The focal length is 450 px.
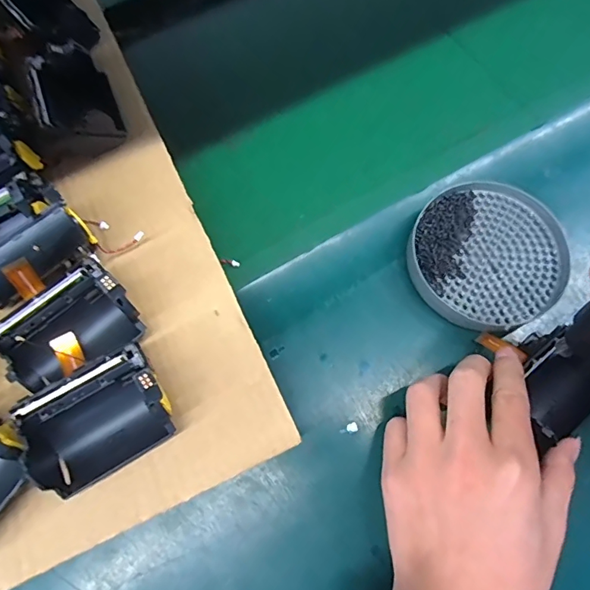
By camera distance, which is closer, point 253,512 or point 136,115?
point 253,512

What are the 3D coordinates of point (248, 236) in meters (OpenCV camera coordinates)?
(-0.038, -0.048, 0.369)

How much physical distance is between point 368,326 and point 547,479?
0.143 metres

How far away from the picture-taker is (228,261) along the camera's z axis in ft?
1.160

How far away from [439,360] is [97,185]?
0.274m

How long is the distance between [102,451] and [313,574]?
14.9cm

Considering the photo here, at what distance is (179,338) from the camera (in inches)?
10.85

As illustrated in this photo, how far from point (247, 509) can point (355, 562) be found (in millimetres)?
74

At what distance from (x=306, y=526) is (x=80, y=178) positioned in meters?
0.283

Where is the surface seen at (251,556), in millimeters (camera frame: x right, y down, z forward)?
(-27, 162, 279)

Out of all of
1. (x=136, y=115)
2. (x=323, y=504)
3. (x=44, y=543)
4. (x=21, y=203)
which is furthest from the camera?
(x=136, y=115)

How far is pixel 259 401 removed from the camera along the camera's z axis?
0.262 meters

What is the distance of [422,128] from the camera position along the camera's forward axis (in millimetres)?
407

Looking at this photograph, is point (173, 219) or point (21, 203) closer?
point (21, 203)

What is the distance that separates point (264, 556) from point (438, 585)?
0.106 metres

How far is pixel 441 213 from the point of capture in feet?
1.132

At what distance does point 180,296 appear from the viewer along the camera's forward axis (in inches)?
11.34

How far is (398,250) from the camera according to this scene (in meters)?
0.345

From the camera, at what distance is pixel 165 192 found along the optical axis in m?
0.317

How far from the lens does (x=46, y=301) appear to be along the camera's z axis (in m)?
0.252

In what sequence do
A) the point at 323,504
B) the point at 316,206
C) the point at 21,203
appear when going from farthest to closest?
the point at 316,206 → the point at 323,504 → the point at 21,203

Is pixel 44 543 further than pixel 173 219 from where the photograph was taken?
No

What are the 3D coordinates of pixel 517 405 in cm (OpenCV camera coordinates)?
(12.6, 6.3, 25.4)
